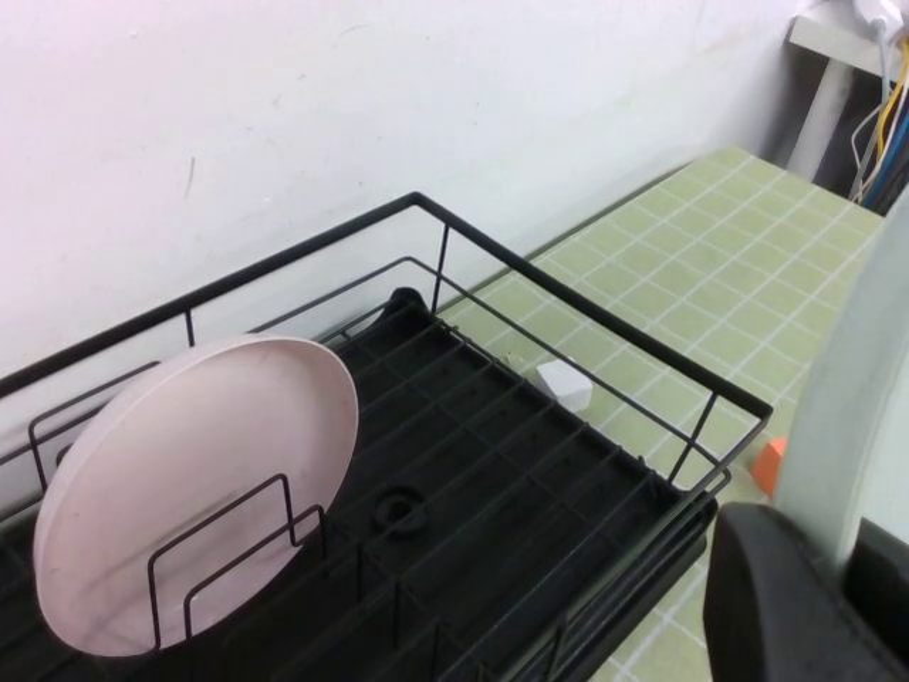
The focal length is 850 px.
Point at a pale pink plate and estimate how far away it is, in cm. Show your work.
Position in the image: (186, 483)
Edge pixels: (48, 624), (334, 356)
Apparent size = sqrt((334 - 48)**2 + (624 - 356)**2) = 392 px
Real size ~ 18.9 cm
Distance from the camera = focal length * real size / apparent size = 850 * 18.9 / 392 = 41.0 cm
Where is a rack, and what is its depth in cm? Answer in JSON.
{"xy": [568, 469], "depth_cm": 63.6}
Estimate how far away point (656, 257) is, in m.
0.876
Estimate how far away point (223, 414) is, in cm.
44.4
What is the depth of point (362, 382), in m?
0.696
